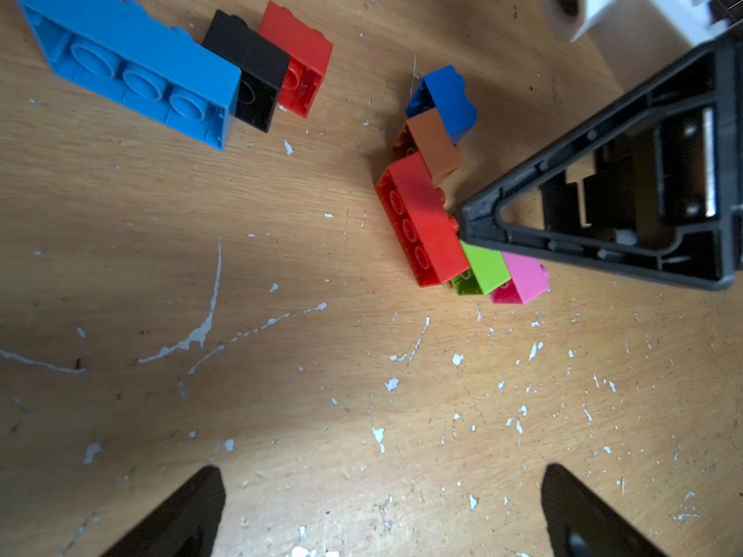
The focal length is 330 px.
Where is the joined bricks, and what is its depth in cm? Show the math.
Pixel: (421, 227)
Edges: (395, 161), (450, 280)
Size in the image = √((450 − 395)² + (280 − 161)²) = 131 px
Physical size ≈ 6.7 cm
Depth = focal length × physical size ÷ size in the image = 330 × 6.7 ÷ 131 = 16.9 cm
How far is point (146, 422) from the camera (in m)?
0.129
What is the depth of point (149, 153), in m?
0.143
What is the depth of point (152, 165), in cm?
14.2
